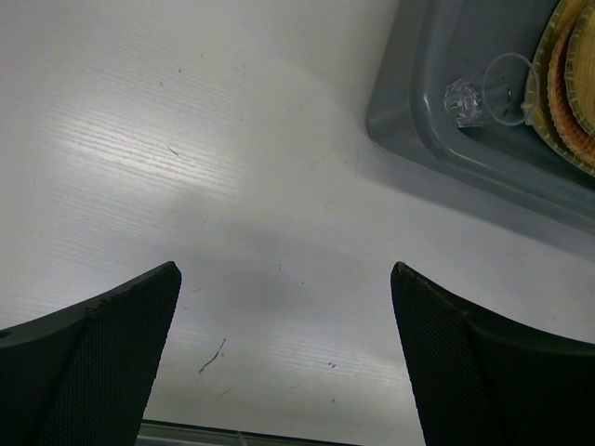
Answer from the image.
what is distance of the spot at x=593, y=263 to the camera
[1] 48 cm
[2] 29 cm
1

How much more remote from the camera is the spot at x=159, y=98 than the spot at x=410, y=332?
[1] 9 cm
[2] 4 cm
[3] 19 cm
3

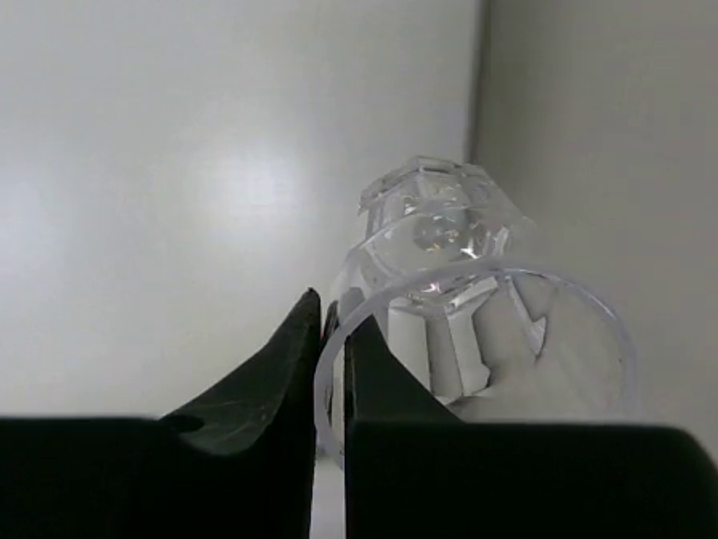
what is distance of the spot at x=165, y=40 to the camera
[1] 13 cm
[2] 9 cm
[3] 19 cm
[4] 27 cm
4

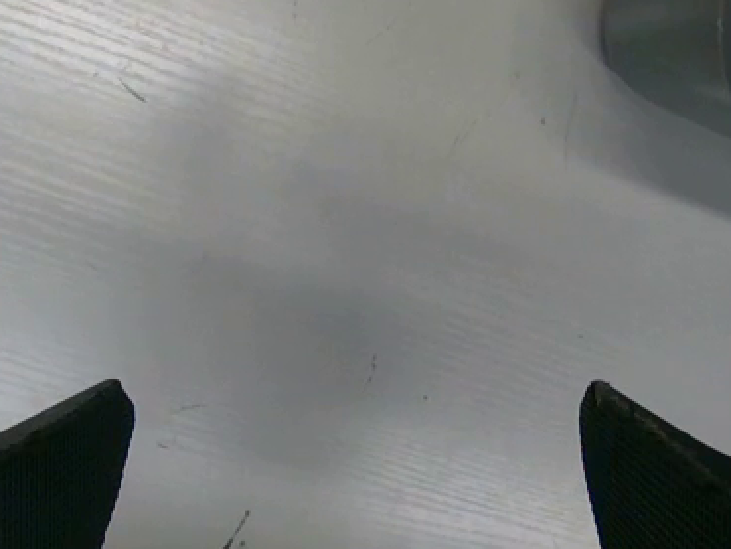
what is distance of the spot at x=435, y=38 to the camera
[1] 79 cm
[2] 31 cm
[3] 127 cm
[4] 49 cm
2

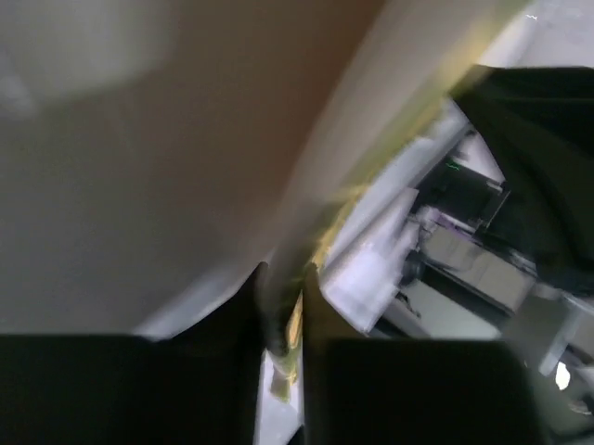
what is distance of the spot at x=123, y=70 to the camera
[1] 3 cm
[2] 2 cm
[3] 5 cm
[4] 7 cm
4

